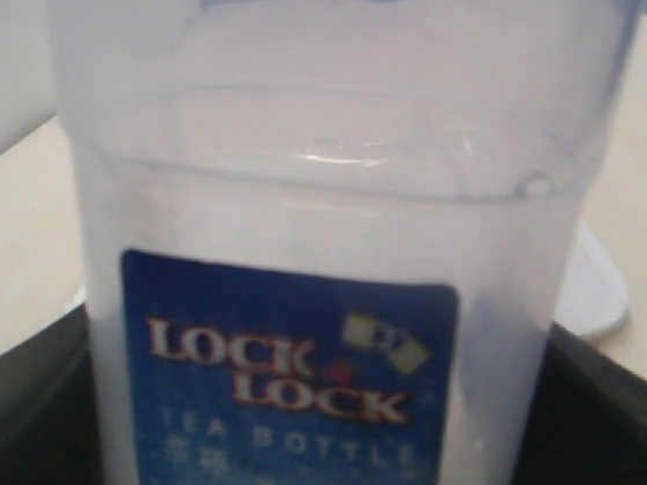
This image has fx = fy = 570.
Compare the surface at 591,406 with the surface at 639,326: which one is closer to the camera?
The surface at 591,406

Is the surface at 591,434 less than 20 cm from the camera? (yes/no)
Yes

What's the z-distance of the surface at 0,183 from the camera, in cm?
About 47.5 cm

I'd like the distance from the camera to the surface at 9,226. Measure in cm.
About 41.1 cm

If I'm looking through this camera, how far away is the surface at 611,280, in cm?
About 25.9 cm

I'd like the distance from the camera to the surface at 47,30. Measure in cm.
About 58.8 cm

